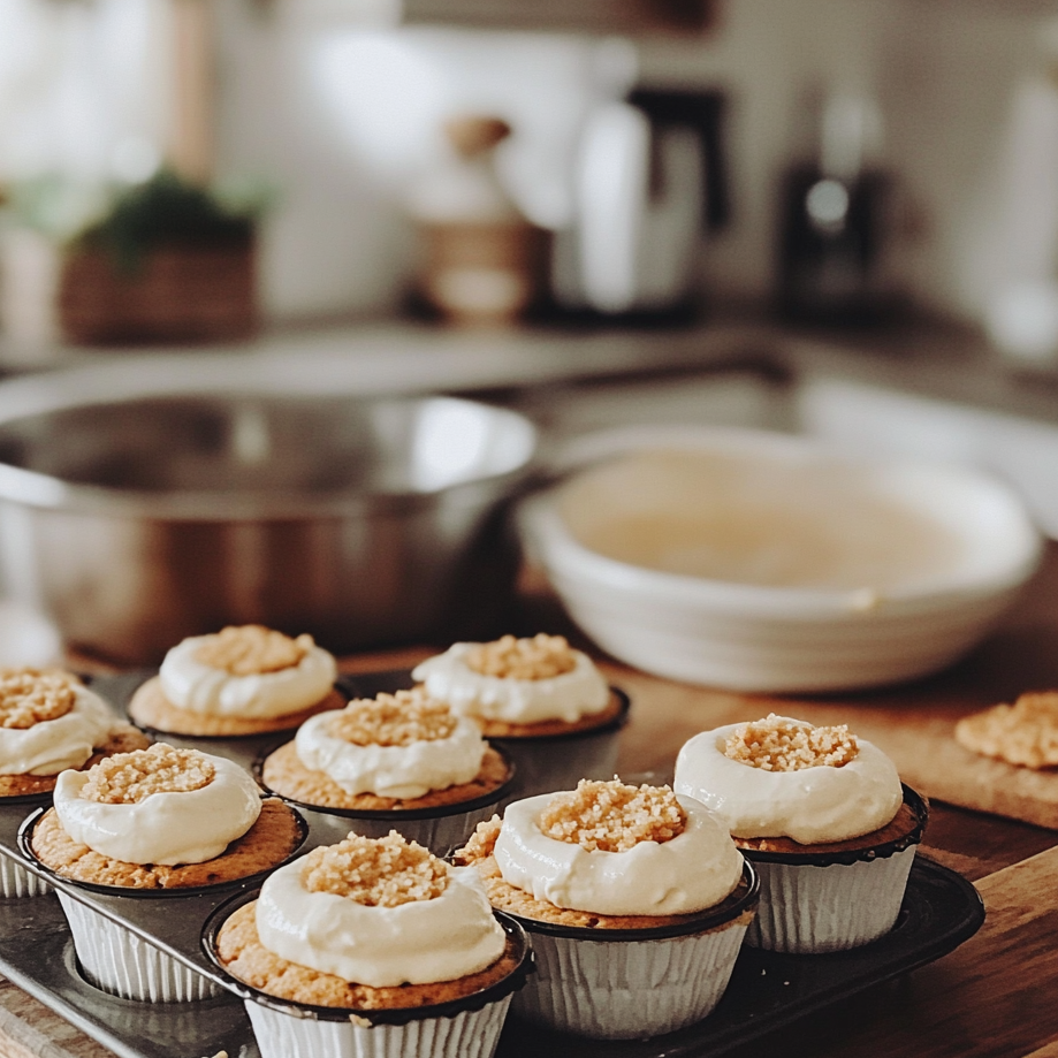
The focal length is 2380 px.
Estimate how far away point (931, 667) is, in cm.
92.3
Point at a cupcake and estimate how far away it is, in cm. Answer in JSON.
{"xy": [374, 980], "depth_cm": 61.4}
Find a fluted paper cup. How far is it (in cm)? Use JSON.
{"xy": [377, 1044], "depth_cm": 60.2}
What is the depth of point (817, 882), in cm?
68.6
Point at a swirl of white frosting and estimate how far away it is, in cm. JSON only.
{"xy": [380, 930], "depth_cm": 61.7}
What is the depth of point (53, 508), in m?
0.90
